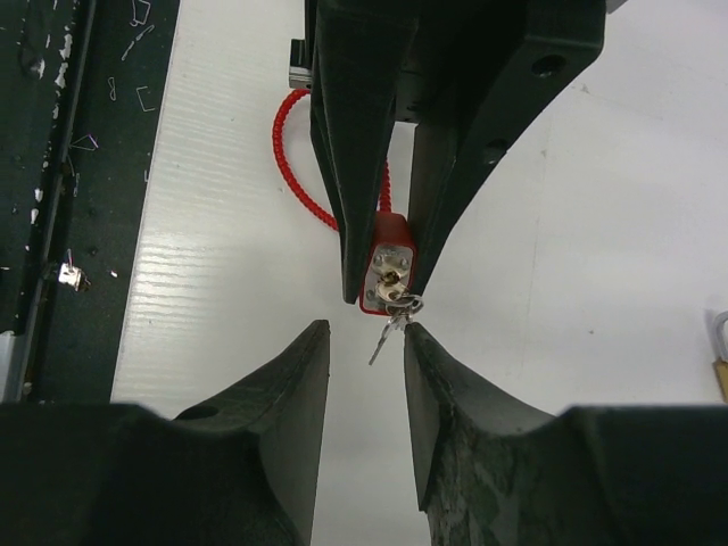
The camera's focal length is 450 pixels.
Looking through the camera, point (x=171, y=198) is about 23.1 centimeters away.
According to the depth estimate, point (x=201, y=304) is 23.4 centimeters from the camera.
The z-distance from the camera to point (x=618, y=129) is 32.4 centimeters.
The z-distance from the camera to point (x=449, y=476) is 6.7 centimeters.
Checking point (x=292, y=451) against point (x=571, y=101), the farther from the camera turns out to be point (x=571, y=101).
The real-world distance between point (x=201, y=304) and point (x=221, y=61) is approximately 13.1 centimeters.
